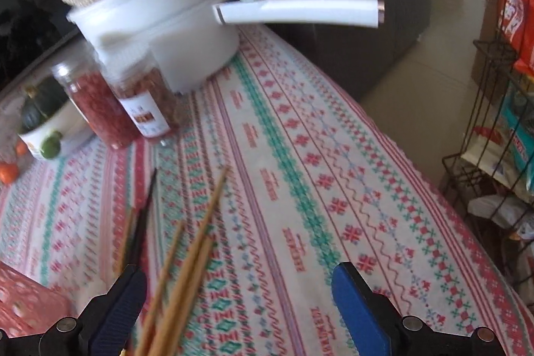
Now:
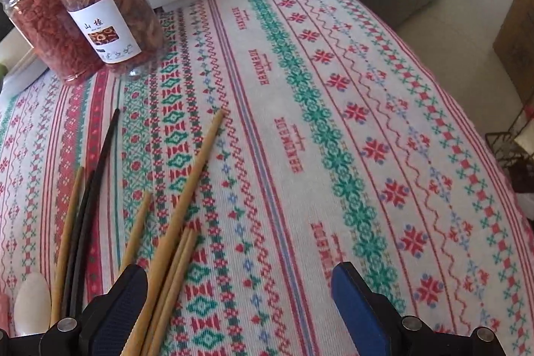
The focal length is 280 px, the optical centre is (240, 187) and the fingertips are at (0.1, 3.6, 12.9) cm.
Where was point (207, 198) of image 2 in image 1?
[219, 220]
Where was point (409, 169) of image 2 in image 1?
[348, 190]
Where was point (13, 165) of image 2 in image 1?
[72, 208]
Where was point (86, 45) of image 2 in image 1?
[128, 122]
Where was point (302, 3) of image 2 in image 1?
[280, 82]
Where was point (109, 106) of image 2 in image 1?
[148, 166]
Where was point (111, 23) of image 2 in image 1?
[149, 109]
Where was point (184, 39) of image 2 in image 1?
[198, 118]
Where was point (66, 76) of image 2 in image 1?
[112, 144]
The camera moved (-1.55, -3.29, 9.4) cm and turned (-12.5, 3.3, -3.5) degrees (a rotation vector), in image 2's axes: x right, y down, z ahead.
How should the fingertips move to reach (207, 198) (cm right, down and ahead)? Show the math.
In image 1: (219, 220)
Lens distortion: small
Without the rotation = (219, 220) rotated by (12.5, -3.3, 3.5) degrees = (203, 157)
Parallax in y = 157 − 198 = -41 px
Pixels from centre = 157 − 187 = -30 px
Depth = (focal length × move down − pixels from centre × move ahead) ÷ parallax = (280 × (-3.29) − (-30) × 9.4) ÷ (-41) = (-921.2 − (-282)) ÷ (-41) = -639.2 ÷ (-41) = 15.6 cm
Right of the camera = (x − centre x) × depth ÷ focal length = (207 − 240) × 15.6 ÷ 280 = -1.8 cm
Down from the camera = (y − centre y) × depth ÷ focal length = (198 − 187) × 15.6 ÷ 280 = 0.6 cm
From the fingertips = (right, down, depth) − fingertips = (-1.8, 0.6, 15.6) − (0.1, 3.6, 12.9) = (-1.9, -3.0, 2.7) cm
Is that point where the fingertips would close? no
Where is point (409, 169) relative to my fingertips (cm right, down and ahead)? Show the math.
In image 1: (348, 190)
Lens distortion: too large to triangulate
Estimated depth ≈ 14.2 cm
Right of the camera ≈ 9.8 cm
Down from the camera ≈ -1.0 cm
From the fingertips = (right, down, depth) − fingertips = (9.8, -1.0, 14.2) − (0.1, 3.6, 12.9) = (9.7, -4.6, 1.3) cm
Is that point where the fingertips would close? no
